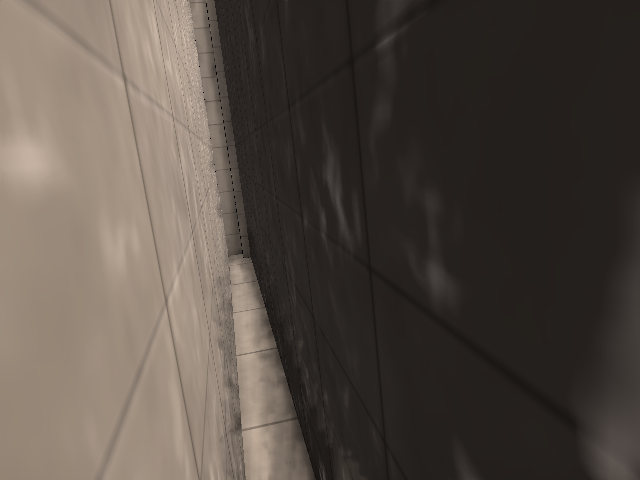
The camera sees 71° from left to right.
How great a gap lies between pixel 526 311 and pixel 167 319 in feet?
0.772

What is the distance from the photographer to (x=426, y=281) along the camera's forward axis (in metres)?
0.243

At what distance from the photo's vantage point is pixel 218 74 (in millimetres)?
2809

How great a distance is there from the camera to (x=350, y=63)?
31.6 cm

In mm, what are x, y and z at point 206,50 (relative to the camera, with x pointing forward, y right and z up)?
(2908, -733, 1223)

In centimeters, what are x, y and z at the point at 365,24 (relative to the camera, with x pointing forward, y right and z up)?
(27.6, 2.8, 13.2)

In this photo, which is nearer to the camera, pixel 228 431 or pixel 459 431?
pixel 459 431

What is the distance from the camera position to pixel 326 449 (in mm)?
736

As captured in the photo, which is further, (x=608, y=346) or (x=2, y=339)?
(x=608, y=346)

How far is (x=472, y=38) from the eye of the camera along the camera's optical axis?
0.553 ft

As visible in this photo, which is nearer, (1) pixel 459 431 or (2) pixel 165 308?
(1) pixel 459 431

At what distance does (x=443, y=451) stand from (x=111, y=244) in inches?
8.16

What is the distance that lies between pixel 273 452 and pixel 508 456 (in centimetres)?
98.5

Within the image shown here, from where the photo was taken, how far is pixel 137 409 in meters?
0.200

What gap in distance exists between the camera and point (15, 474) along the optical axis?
9.6 centimetres

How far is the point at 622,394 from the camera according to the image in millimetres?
124

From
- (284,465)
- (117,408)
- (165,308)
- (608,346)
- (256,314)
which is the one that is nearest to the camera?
(608,346)

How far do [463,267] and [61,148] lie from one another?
0.541 ft

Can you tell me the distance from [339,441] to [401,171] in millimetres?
461

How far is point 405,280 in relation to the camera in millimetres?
273

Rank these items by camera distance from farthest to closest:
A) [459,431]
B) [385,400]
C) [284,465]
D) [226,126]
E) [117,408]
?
[226,126], [284,465], [385,400], [459,431], [117,408]

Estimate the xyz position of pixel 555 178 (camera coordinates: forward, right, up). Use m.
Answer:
(0.137, 0.072, 0.019)

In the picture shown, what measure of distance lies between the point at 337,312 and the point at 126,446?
1.068ft
